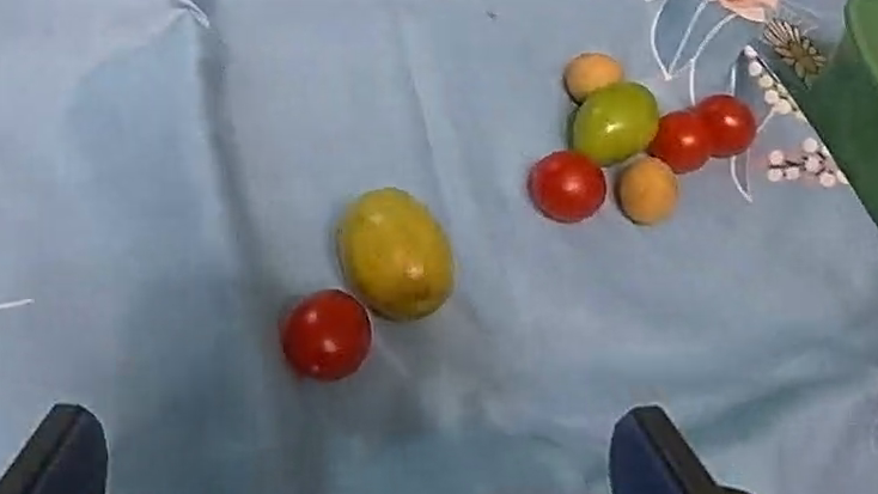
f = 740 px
If the image is rotated 180 degrees, which side of the yellow fruit located at x=587, y=72 does the red tomato located at x=328, y=331 end up on: right or left?

right

If a sonar at the camera pinged, whose echo would come back first, the yellow fruit located at x=587, y=72 or the red tomato located at x=328, y=331?

the red tomato

With y measured downward from the top of the image, whose center has the lower y number, the red tomato located at x=328, y=331 or the yellow-green fruit located at x=395, y=255?

the yellow-green fruit

Which way should the yellow fruit located at x=587, y=72 slide to get closer to the centre of the photo, right or left?

left

In a y-up frame laid over the photo, is the y component of the offset vector from the red tomato located at x=328, y=331 toward the yellow-green fruit located at x=395, y=255 negative or positive?

positive

Using a depth slice that isolates whichever of the red tomato located at x=328, y=331 and the yellow fruit located at x=587, y=72 is nearer, would the slice contain the yellow fruit located at x=587, y=72?

no

